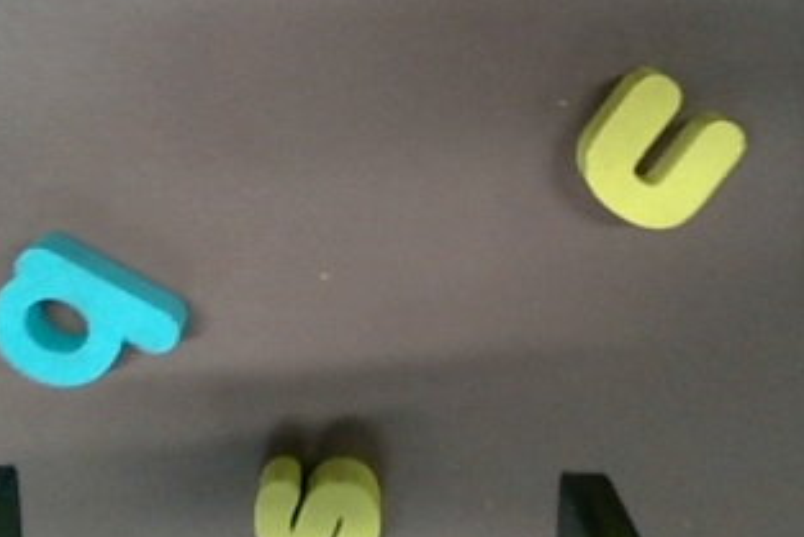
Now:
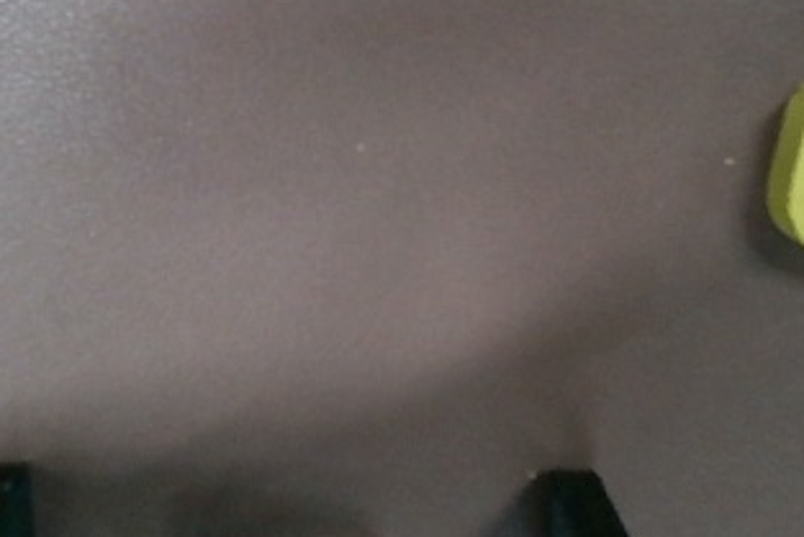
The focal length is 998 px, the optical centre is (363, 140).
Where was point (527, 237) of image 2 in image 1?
[392, 102]
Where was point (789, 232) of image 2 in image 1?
[583, 173]
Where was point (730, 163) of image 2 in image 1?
[563, 106]
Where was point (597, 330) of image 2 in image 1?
[417, 191]
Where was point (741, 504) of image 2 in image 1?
[470, 360]
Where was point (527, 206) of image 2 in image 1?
[401, 79]
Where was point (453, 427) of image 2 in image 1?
[282, 223]
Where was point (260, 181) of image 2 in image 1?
out of view
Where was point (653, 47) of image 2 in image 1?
out of view
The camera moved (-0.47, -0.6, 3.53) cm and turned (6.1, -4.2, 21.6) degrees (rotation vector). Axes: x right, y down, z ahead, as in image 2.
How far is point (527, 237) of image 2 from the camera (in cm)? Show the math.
In image 1: (392, 102)
Lens distortion: small
With the camera's turn undone = (392, 102) rotated by (-6.1, 4.2, -21.6) degrees = (468, 184)
Parallax in x = 468 - 527 = -59 px
Pixels from centre = 468 - 363 = 105 px
Depth = (focal length × move right - pixels from centre × move ahead) / parallax = (998 × (-0.47) - 105 × 3.53) / (-59) = (-469.06 - 370.65) / (-59) = -839.71 / (-59) = 14.2 cm
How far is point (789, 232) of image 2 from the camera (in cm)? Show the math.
In image 1: (583, 173)
Lens distortion: small
With the camera's turn undone = (583, 173) rotated by (-6.1, 4.2, -21.6) degrees = (677, 180)
Parallax in x = 677 - 789 = -112 px
Pixels from centre = 677 - 363 = 314 px
Depth = (focal length × move right - pixels from centre × move ahead) / parallax = (998 × (-0.47) - 314 × 3.53) / (-112) = (-469.06 - 1108.42) / (-112) = -1577.48 / (-112) = 14.1 cm
